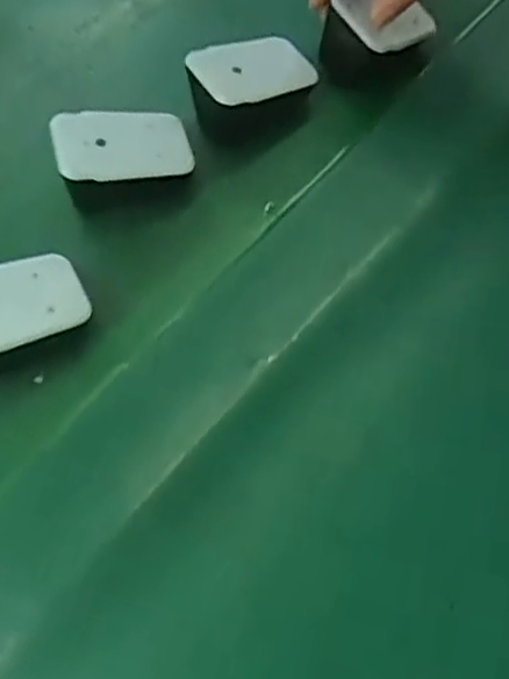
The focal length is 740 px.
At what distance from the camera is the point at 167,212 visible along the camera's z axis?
40.6 cm

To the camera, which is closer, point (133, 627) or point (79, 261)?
point (133, 627)

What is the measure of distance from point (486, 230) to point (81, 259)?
21.4 centimetres

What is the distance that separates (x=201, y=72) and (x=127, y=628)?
0.887 feet

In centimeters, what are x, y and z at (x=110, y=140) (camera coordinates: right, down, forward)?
(-7.3, -10.3, 38.2)

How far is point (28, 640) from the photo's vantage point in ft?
1.051

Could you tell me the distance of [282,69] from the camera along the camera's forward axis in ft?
1.356

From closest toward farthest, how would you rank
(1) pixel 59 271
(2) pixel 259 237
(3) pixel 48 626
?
(3) pixel 48 626
(1) pixel 59 271
(2) pixel 259 237

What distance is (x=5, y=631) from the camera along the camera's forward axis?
32.0cm

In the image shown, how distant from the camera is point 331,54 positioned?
42.0 centimetres

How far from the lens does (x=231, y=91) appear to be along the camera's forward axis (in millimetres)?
388

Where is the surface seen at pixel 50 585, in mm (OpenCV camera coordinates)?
(-86, 103, 327)

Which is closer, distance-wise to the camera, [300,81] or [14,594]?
[14,594]

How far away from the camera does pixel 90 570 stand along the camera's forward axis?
13.03 inches

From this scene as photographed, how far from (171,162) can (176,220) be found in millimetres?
33

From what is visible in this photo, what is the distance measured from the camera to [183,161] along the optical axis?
1.276ft

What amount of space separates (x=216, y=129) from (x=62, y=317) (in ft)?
0.488

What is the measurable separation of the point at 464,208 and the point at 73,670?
0.955ft

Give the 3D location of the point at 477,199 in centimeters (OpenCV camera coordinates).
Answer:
(12.3, -7.8, 40.1)

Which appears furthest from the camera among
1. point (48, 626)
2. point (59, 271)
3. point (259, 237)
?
point (259, 237)

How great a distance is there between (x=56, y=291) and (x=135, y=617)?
150mm

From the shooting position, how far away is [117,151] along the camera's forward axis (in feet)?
1.248

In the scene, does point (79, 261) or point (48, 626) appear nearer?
point (48, 626)
